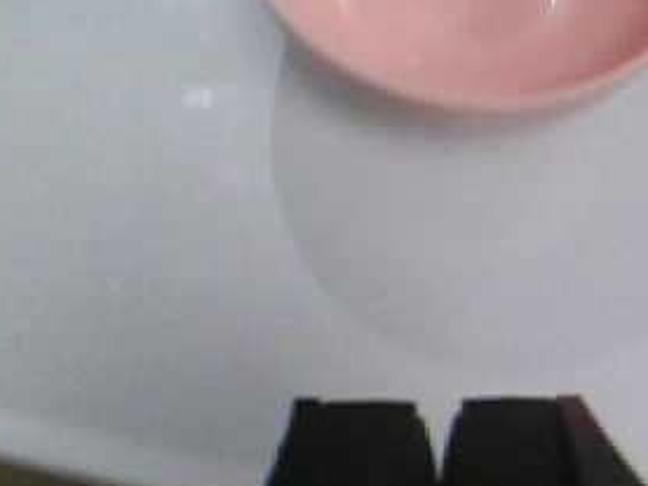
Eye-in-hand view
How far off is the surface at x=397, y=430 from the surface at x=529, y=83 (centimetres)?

23.8

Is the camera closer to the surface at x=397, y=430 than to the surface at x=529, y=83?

Yes.

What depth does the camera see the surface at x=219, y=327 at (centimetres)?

32.2

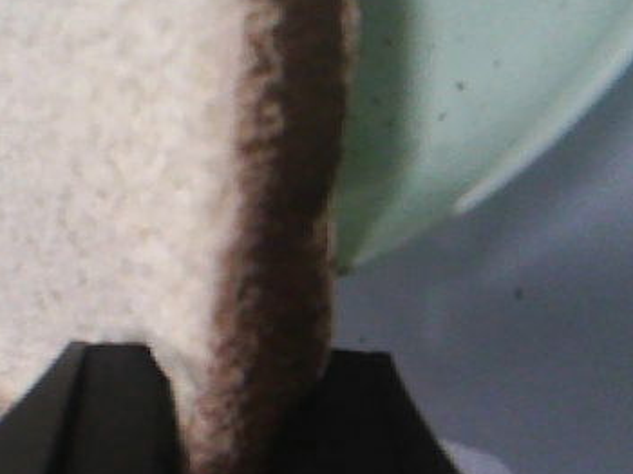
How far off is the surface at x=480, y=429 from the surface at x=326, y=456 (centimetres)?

5.6

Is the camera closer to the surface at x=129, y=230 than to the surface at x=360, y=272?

Yes.

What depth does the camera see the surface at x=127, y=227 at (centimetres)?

10.5

